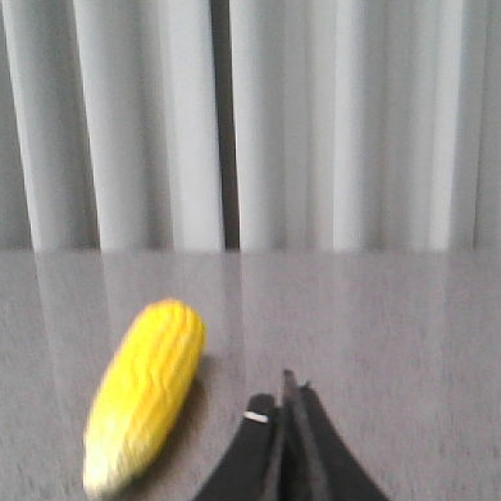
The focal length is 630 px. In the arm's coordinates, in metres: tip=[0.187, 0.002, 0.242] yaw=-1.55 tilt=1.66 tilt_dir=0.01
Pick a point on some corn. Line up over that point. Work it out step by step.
Corn: pixel (151, 370)
Going straight down, the gripper lands: below the picture
Gap right in the picture ~ -0.081 m
Gap up in the picture ~ 0.232 m
Picture right, in the arm's axes = (cos(yaw), sin(yaw)) = (cos(-1.55), sin(-1.55)) = (0.021, -1.000)
Picture up, in the arm's axes = (-sin(yaw), cos(yaw)) = (1.000, 0.021)
Move = gap right * picture right + gap up * picture up = -0.081 * (0.021, -1.000) + 0.232 * (1.000, 0.021) = (0.230, 0.086) m
Goal = tip + move = (0.187, 0.002) + (0.230, 0.086) = (0.417, 0.088) m
Distance to move = sqrt(0.230**2 + 0.086**2) = 0.246 m
Already lined up (within 0.02 m)? 0.246 >= 0.02, so no
